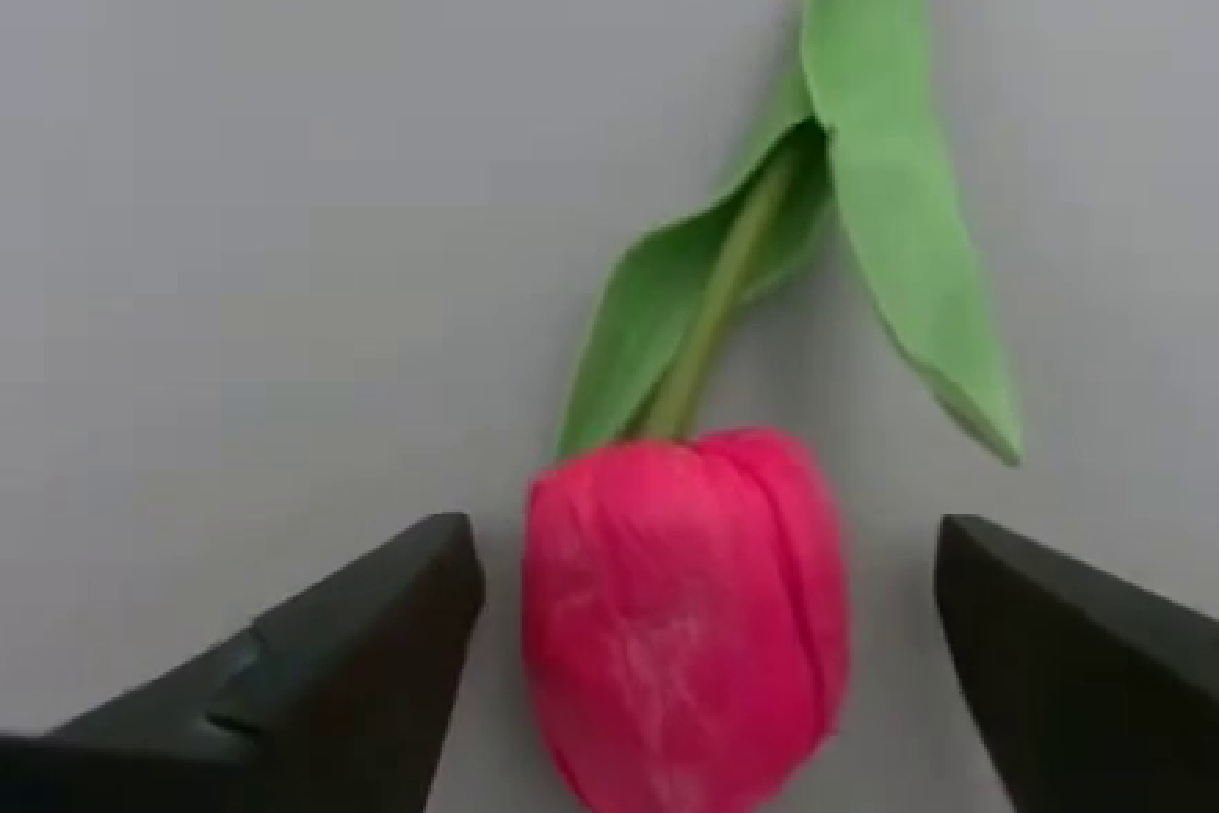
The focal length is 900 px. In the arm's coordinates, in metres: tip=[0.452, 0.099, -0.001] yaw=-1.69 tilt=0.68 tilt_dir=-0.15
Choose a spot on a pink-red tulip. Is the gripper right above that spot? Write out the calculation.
Pink-red tulip: pixel (684, 640)
Going straight down, the gripper lands at: (711, 550)
Gap right in the picture ≈ -0.005 m
Gap up in the picture ≈ -0.012 m
Picture right, in the arm's axes = (cos(yaw), sin(yaw)) = (cos(-1.69), sin(-1.69)) = (-0.119, -0.993)
Picture up, in the arm's axes = (-sin(yaw), cos(yaw)) = (0.993, -0.119)
Move = gap right × picture right + gap up × picture up = -0.005 × (-0.119, -0.993) + (-0.012) × (0.993, -0.119) = (-0.011, 0.006) m
Target = tip + move = (0.452, 0.099) + (-0.011, 0.006) = (0.441, 0.105) m
Length of the move = √((-0.011)² + 0.006²) = 0.013 m
Lined up (within 0.02 m)? 0.013 < 0.02, so yes
